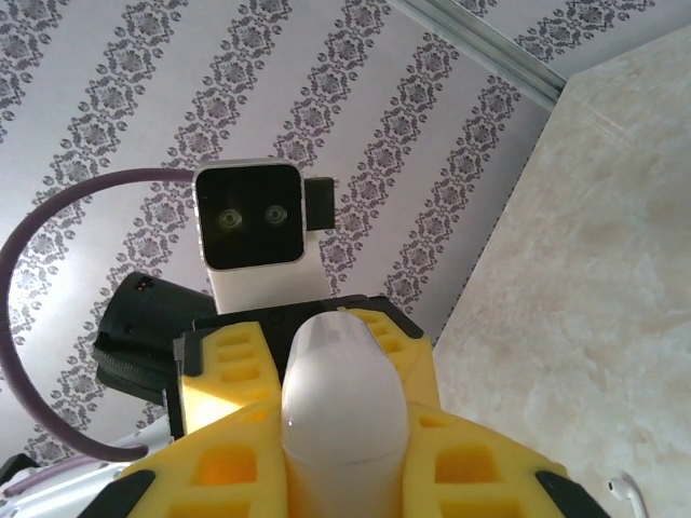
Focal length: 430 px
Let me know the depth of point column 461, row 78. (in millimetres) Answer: about 720 millimetres
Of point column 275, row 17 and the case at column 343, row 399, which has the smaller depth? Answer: the case at column 343, row 399
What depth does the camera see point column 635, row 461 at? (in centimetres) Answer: about 33.0 centimetres
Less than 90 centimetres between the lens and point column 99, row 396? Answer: yes
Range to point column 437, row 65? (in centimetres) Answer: about 70.9 centimetres
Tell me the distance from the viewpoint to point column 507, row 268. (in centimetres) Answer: about 60.6 centimetres
